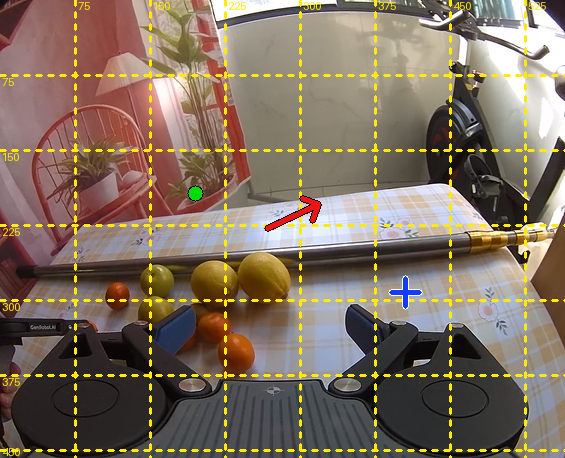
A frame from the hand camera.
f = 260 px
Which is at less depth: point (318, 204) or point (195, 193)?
point (318, 204)

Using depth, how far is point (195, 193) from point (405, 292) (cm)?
about 94.9 cm

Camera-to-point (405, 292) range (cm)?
about 27.7 cm

